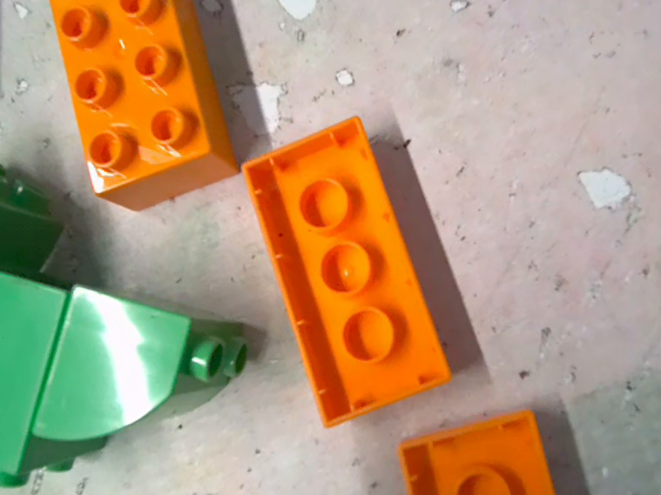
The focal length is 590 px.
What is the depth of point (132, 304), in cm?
12.9
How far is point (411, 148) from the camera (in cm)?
15.7
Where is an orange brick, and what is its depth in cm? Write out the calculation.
Pixel: (354, 297)
Opposite edges: (296, 141), (389, 403)
Size in pixels = √((389 − 296)² + (403 − 141)²) = 278 px
Actual size ≈ 6.5 cm
Distance = focal length × actual size / size in pixels = 590 × 6.5 / 278 = 13.8 cm
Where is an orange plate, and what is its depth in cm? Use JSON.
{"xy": [121, 4], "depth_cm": 14.8}
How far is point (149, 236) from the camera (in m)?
0.164
